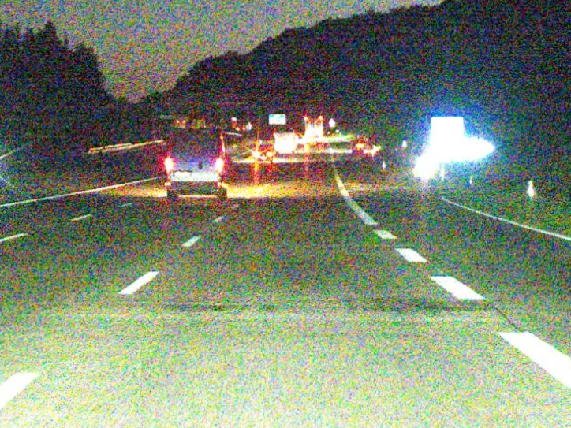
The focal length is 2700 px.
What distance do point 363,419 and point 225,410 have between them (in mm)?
1080

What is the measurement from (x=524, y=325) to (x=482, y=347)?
307 centimetres

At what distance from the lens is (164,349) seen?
22144 mm

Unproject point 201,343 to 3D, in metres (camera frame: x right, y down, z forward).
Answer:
(-0.72, 1.10, 23.19)

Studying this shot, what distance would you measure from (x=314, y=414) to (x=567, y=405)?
1.74m

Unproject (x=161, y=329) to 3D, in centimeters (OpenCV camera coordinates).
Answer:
(-114, 105, 2467)

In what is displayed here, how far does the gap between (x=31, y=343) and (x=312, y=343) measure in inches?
94.2

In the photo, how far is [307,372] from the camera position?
782 inches

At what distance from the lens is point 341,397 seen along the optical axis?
1774 cm

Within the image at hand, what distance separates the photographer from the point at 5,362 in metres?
20.8

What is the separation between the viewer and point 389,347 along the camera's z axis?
73.8ft

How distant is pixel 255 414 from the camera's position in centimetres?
1674

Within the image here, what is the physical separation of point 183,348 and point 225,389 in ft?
12.7

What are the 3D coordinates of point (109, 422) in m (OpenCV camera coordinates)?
(-1.04, 1.23, 16.04)

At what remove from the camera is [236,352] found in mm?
21915

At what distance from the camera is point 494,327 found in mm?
25201

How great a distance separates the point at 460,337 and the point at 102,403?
7126 millimetres

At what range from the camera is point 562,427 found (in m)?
15.8
